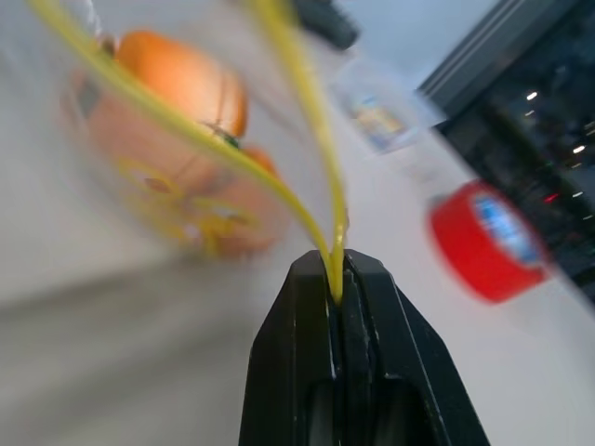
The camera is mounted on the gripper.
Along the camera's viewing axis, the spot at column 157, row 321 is 13 cm out.
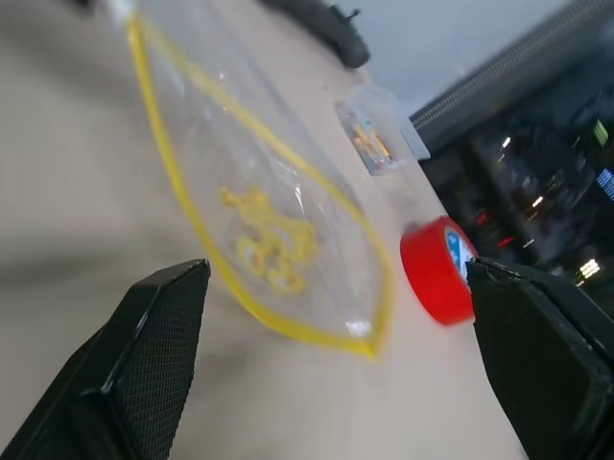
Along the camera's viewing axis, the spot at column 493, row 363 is 8 cm out.
